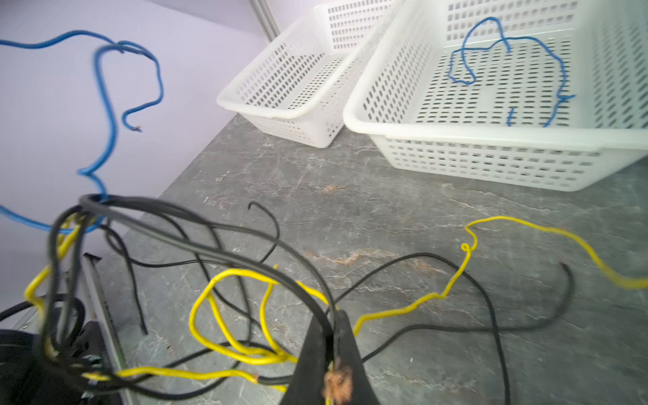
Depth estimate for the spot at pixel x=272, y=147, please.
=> 47.2cm
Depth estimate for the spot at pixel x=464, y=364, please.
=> 18.7cm
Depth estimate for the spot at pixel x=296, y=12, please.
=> 62.4cm
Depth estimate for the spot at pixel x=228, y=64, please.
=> 64.4cm
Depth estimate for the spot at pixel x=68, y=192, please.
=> 46.8cm
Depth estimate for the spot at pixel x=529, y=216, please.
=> 22.7cm
